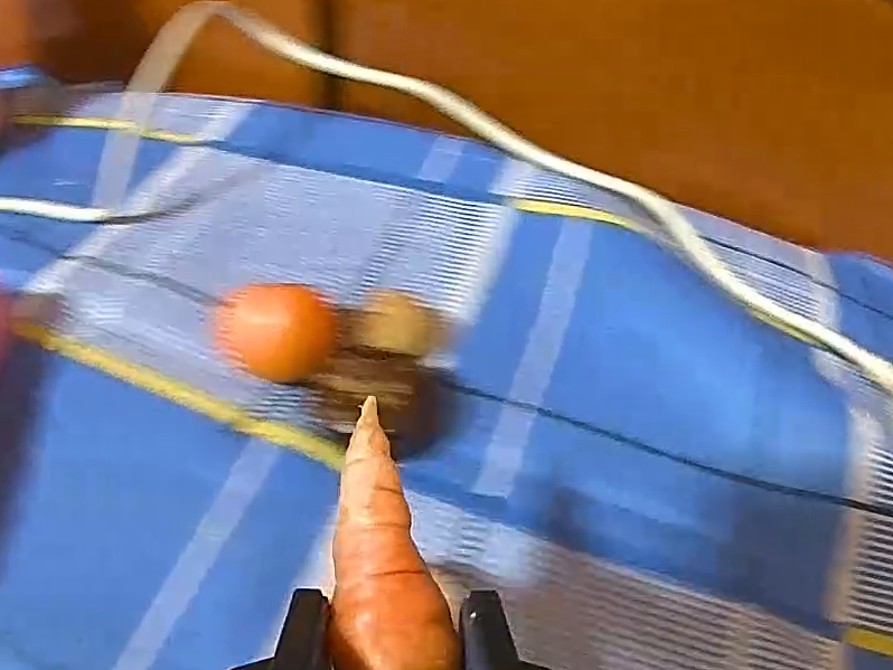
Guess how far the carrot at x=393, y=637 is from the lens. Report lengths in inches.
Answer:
about 4.4 inches
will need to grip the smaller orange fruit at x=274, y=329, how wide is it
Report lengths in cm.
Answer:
about 4.3 centimeters
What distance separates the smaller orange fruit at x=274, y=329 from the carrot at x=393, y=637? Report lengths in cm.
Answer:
about 14.0 centimeters
